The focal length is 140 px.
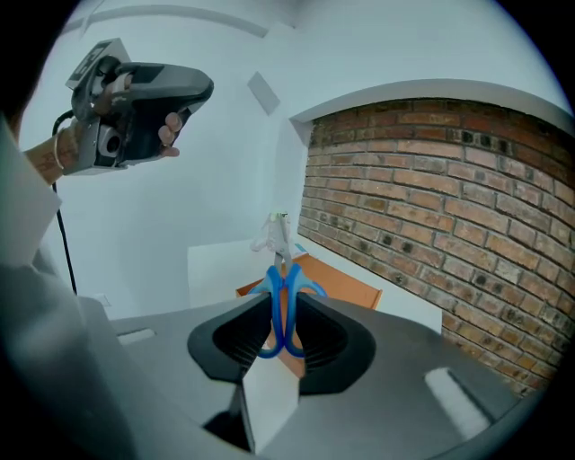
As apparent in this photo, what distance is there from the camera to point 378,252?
0.476 metres

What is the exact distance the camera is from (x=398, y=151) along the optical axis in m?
0.373

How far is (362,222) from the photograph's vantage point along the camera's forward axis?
52.7 centimetres

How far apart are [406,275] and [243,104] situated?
44.35 inches

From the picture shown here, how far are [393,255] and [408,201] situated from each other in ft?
0.670

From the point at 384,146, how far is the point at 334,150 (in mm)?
247

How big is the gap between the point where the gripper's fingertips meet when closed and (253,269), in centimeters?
36.7

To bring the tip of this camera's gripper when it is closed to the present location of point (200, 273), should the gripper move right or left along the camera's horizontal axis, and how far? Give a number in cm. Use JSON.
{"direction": "left", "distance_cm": 26.6}

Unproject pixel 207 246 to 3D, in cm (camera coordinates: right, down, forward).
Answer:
(-35.0, 8.5, 54.4)

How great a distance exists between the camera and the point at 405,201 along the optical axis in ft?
1.256

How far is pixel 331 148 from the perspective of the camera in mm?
613

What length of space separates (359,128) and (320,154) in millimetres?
246

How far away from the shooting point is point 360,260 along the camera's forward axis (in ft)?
1.770

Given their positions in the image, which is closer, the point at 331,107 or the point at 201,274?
the point at 201,274

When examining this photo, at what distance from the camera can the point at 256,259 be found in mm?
512

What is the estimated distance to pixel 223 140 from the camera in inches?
23.87

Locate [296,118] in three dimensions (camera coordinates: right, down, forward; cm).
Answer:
(5.2, -58.7, 60.8)

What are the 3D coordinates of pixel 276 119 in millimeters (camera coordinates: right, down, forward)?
(-60, -589, 625)

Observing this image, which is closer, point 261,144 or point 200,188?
point 200,188

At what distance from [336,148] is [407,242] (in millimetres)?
519

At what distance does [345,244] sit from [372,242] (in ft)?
0.428

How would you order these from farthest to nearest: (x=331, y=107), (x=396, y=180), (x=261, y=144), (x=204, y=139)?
1. (x=261, y=144)
2. (x=204, y=139)
3. (x=331, y=107)
4. (x=396, y=180)

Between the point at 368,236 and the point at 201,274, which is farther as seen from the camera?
the point at 368,236

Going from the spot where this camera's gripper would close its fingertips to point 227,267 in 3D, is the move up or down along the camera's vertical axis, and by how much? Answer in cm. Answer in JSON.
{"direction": "down", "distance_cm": 8.5}

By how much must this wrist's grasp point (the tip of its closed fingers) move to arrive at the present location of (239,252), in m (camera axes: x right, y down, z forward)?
(-0.192, 0.053, 0.432)

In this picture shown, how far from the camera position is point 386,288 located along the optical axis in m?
0.399

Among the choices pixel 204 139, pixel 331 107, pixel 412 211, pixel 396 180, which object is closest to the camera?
pixel 412 211
